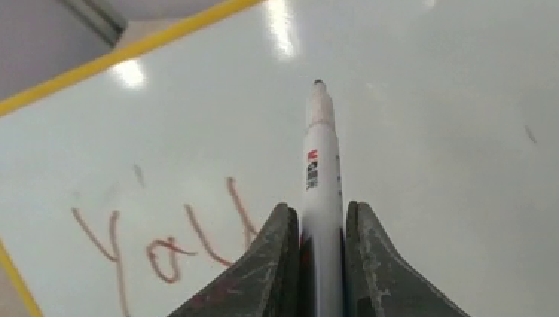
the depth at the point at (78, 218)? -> ~33.2 centimeters.
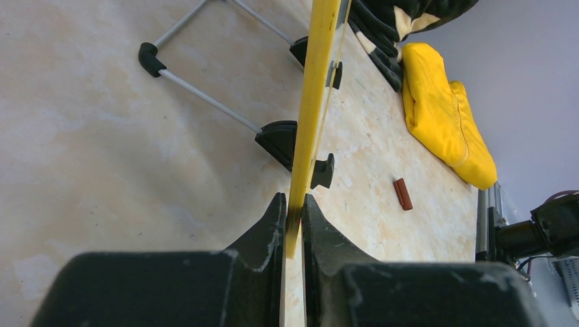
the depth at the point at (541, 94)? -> ~69.5 centimeters.
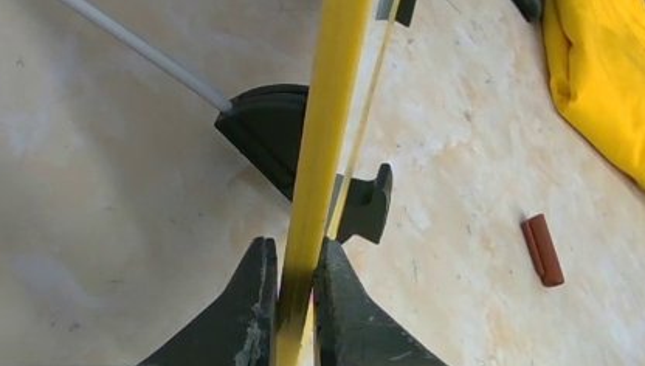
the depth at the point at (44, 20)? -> ~20.9 centimeters.
